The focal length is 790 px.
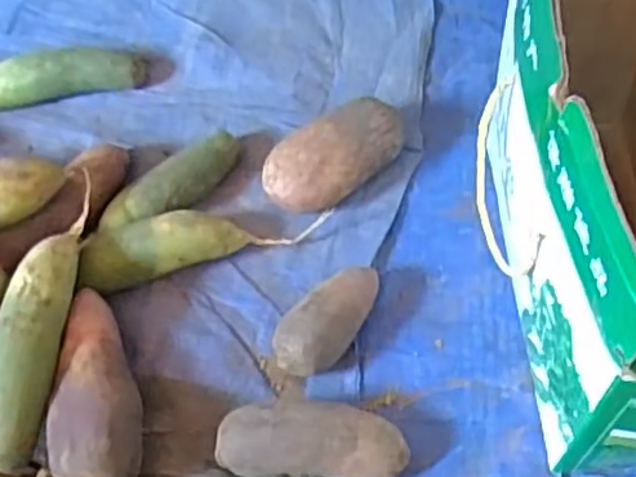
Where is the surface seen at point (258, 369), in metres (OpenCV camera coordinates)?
(-0.055, 0.121, 0.730)

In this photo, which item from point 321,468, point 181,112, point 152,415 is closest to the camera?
point 321,468

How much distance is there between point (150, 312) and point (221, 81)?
0.270m

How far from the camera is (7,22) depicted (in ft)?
3.070

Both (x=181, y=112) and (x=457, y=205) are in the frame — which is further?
(x=181, y=112)

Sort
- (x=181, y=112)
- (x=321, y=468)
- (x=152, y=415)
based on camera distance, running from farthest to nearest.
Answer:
(x=181, y=112) > (x=152, y=415) > (x=321, y=468)

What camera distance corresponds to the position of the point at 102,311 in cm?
71.3

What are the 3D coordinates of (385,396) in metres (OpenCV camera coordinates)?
(0.061, 0.143, 0.714)

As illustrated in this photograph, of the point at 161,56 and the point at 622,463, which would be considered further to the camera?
the point at 161,56

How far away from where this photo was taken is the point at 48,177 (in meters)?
0.729

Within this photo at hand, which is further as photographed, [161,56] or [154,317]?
[161,56]

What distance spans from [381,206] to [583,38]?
24.5 centimetres

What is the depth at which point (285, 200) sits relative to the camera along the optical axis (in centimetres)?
75.9

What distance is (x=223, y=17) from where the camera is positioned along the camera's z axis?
90.5 cm

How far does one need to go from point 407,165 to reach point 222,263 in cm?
21.2

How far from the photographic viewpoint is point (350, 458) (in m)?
0.645

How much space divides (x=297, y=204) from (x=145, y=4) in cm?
34.4

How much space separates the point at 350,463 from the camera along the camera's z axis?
0.645 meters

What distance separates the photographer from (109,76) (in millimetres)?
849

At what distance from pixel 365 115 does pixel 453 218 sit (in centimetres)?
13.4

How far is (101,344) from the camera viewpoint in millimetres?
695

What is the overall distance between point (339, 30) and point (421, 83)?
117mm

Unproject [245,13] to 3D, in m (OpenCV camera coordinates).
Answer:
(-0.083, -0.258, 0.908)
